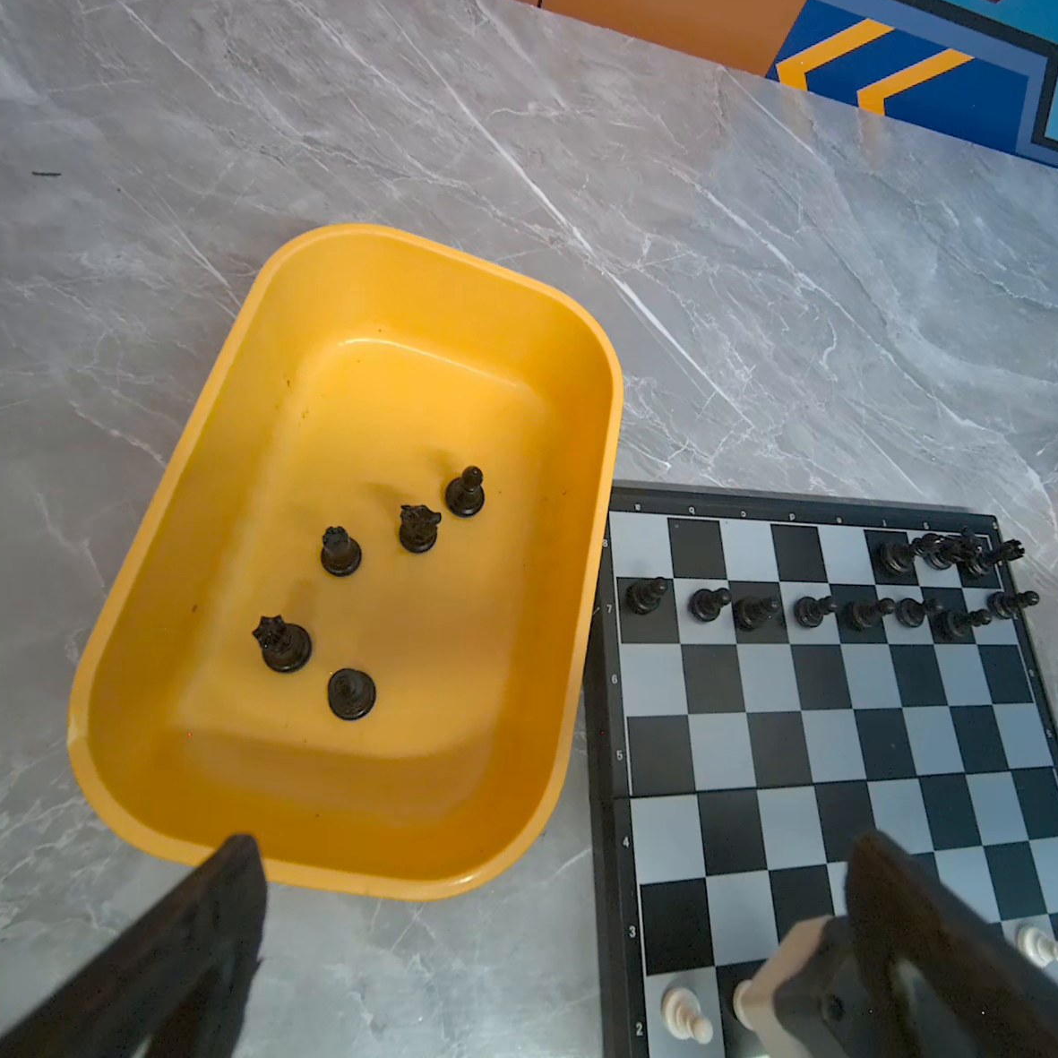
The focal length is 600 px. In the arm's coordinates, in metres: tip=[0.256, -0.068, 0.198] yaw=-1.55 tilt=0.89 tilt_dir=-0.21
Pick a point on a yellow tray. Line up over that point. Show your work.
Yellow tray: at (372, 866)
Spot straight below the gripper: (439, 823)
Offset right in the image ≈ -0.025 m
Offset up in the image ≈ -0.010 m
Image right, in the arm's axes = (cos(yaw), sin(yaw)) = (cos(-1.55), sin(-1.55)) = (0.021, -1.000)
Image up, in the arm's axes = (-sin(yaw), cos(yaw)) = (1.000, 0.021)
Move = offset right * image right + offset up * image up = -0.025 * (0.021, -1.000) + (-0.010) * (1.000, 0.021) = (-0.011, 0.025) m
Target = tip + move = (0.256, -0.068) + (-0.011, 0.025) = (0.245, -0.043) m
Length of the move = sqrt((-0.011)^2 + 0.025^2) = 0.027 m
Lined up to begin with (within 0.02 m)? 0.027 >= 0.02, so no
